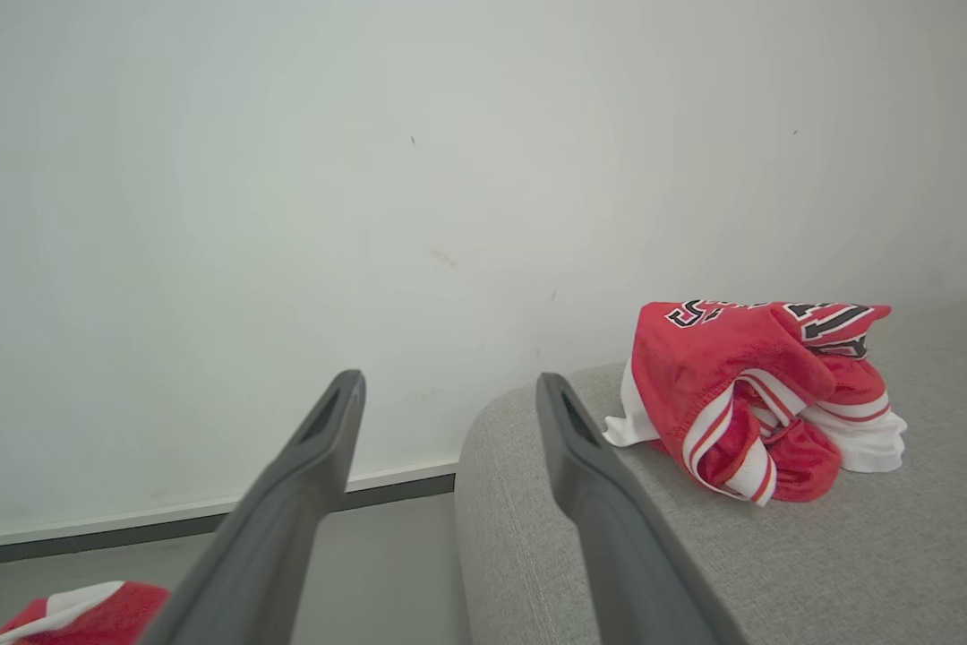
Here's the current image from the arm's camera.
Q1. Next, the distance between the white skirting board at (169, 513) and the clothing at (755, 395).
[A] 22.7 cm
[B] 88.6 cm
[C] 175.0 cm
[D] 44.9 cm
A1. [B] 88.6 cm

Q2. How wide does the clothing at (755, 395) measure?
[A] 11.0 cm
[B] 3.2 cm
[C] 1.8 cm
[D] 6.0 cm
A2. [A] 11.0 cm

Q3. Camera distance of the white skirting board?
[A] 18.5 cm
[B] 37.5 cm
[C] 9.1 cm
[D] 76.1 cm
A3. [D] 76.1 cm

